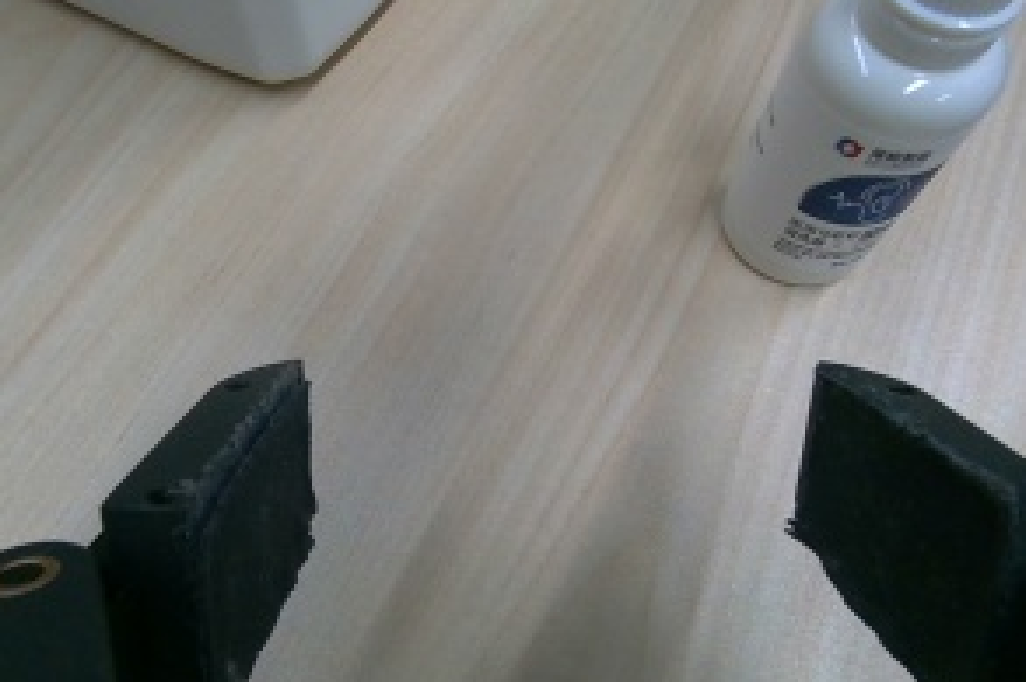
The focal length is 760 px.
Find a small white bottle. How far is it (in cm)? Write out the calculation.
Location: (870, 134)
Endpoints: (807, 26), (953, 151)
Apparent size = √((953 − 807)² + (151 − 26)²) = 192 px
True size ≈ 2.9 cm
Depth = focal length × true size ÷ apparent size = 760 × 2.9 ÷ 192 = 11.5 cm
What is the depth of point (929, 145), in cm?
11.4
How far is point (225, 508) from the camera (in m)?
0.072
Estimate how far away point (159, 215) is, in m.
0.163
